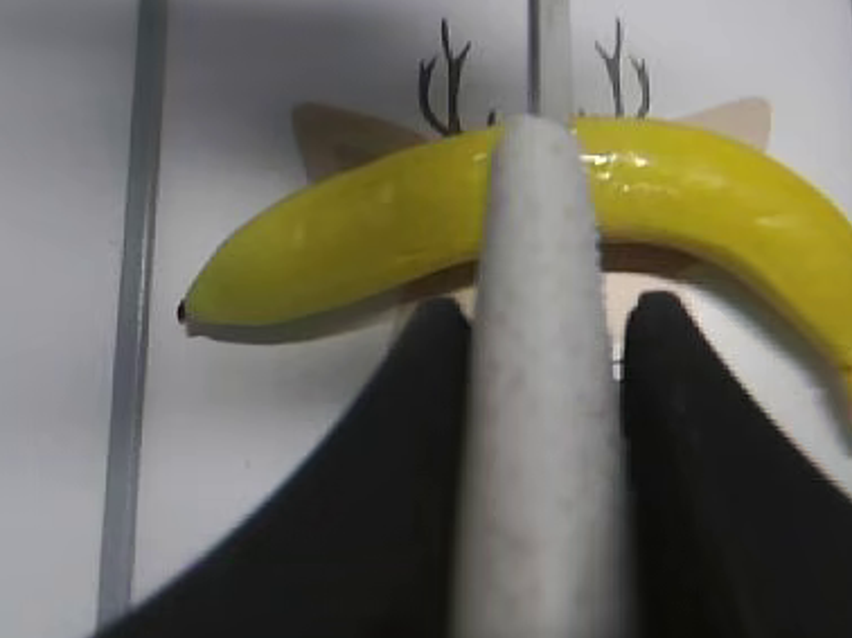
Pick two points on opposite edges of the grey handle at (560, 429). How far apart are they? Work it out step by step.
True size ≈ 1.4 cm
Edges: (467, 429), (618, 429)
Size in pixels = 618 − 467 = 151 px
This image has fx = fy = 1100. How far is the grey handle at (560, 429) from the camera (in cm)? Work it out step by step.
Depth = focal length × true size / size in pixels = 1100 × 1.4 / 151 = 10.2 cm
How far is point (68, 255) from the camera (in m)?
0.300
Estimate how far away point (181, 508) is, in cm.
27.8
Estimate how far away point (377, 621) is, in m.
0.066
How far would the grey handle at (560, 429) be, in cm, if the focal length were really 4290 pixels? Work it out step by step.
Depth = focal length × true size / size in pixels = 4290 × 1.4 / 151 = 39.8 cm
